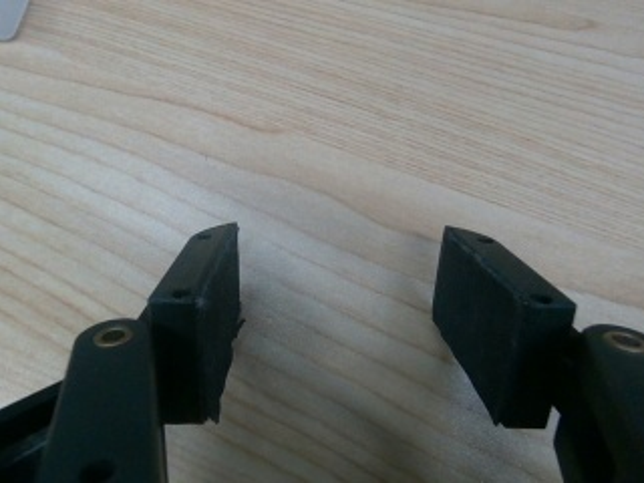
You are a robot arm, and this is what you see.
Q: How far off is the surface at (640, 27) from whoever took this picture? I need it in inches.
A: 6.7 in
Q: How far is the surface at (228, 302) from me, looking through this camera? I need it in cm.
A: 8.3 cm
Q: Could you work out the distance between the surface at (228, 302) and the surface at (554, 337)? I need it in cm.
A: 5.5 cm
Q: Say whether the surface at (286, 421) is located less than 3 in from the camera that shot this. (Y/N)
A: N
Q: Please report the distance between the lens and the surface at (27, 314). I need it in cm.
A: 10.3 cm
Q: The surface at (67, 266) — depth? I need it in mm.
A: 110 mm
